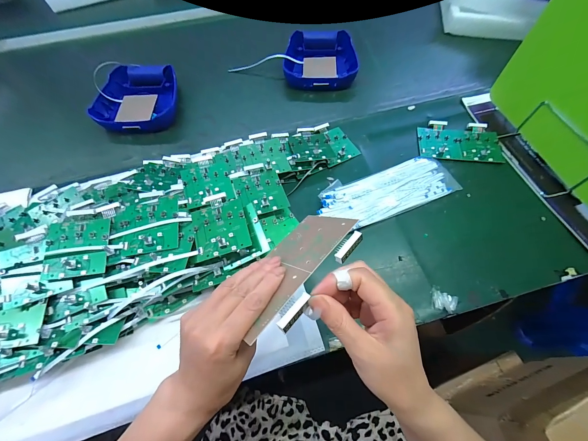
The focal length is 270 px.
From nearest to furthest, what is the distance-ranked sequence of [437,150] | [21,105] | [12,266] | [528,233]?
1. [12,266]
2. [528,233]
3. [437,150]
4. [21,105]

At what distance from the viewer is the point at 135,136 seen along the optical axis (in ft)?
1.882

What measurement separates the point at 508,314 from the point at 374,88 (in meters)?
1.034

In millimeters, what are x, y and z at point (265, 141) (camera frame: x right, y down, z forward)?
(-54, -147, 503)

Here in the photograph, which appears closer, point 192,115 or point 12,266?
point 12,266

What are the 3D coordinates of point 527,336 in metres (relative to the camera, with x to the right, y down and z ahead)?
(0.869, 0.429, 1.009)

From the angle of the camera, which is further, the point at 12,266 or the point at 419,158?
the point at 419,158

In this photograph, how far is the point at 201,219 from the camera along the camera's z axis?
1.302 ft

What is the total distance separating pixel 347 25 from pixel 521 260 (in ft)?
2.398

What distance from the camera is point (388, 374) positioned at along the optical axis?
0.192m

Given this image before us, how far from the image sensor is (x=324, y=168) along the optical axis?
0.513m

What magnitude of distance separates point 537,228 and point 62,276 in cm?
71.3

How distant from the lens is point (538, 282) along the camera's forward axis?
0.408m

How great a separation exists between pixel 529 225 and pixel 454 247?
141mm

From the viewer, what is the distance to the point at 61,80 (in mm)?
721

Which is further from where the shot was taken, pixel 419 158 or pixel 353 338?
pixel 419 158

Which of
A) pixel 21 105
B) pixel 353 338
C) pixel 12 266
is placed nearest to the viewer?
pixel 353 338

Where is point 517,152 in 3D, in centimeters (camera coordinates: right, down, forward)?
(43.6, -13.2, 53.0)

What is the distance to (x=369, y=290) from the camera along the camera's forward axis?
0.206m

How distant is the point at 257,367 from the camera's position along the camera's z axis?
350 millimetres

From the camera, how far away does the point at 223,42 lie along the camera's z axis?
2.570 feet

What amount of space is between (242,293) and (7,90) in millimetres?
878

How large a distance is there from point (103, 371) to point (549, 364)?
89.5 cm
